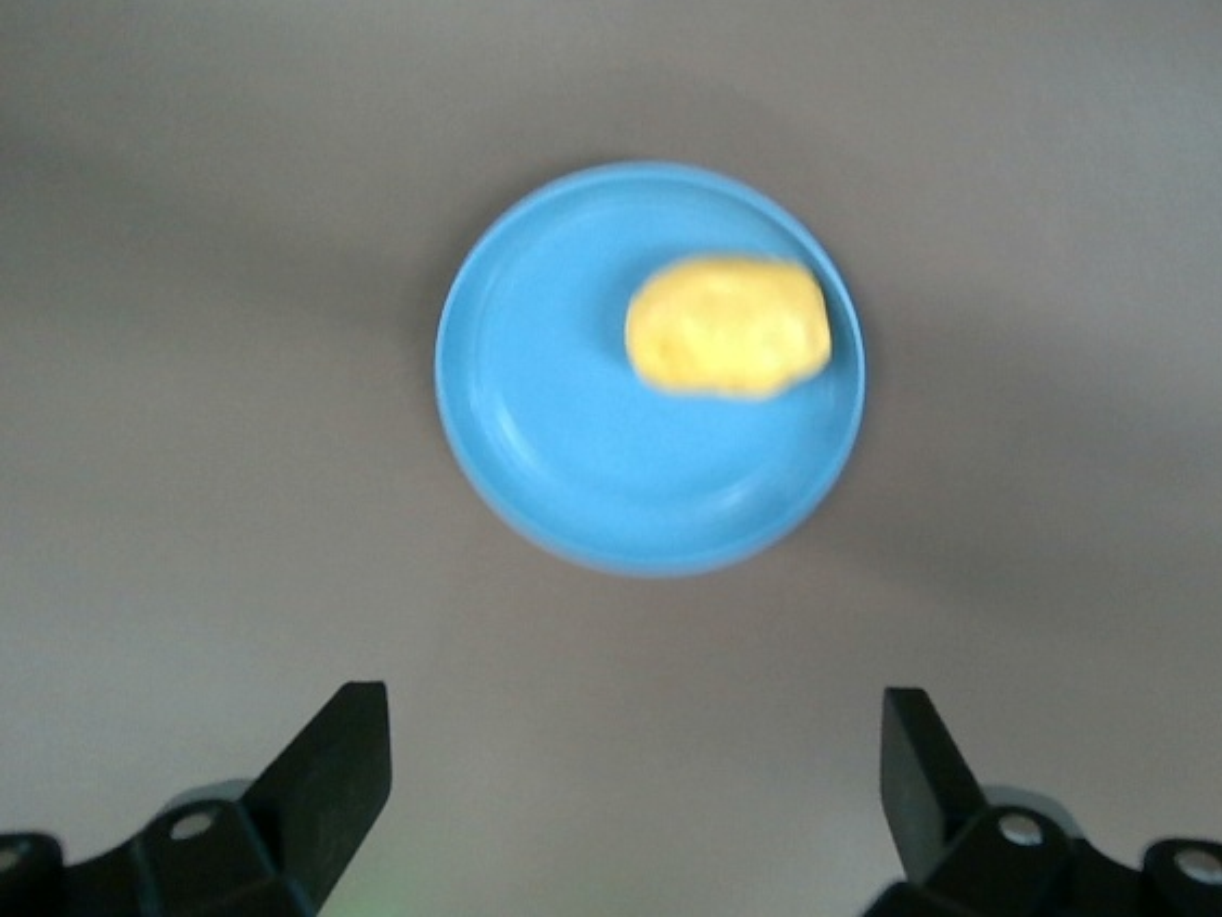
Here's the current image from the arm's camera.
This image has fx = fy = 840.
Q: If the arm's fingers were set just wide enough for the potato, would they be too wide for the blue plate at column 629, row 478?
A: no
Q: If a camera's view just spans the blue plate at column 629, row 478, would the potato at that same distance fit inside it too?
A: yes
